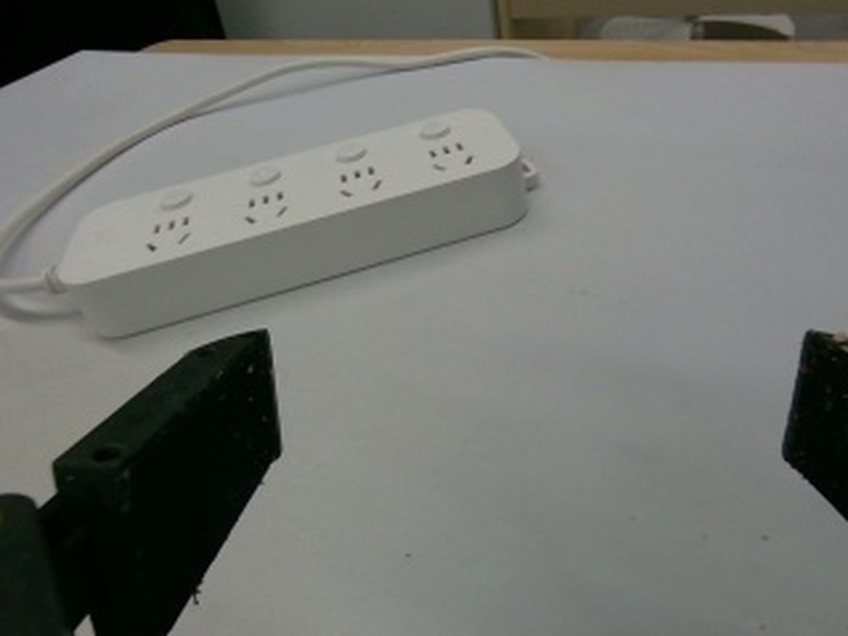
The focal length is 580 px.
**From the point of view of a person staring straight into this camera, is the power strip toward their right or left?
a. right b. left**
a

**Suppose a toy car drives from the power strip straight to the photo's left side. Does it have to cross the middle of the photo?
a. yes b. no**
b

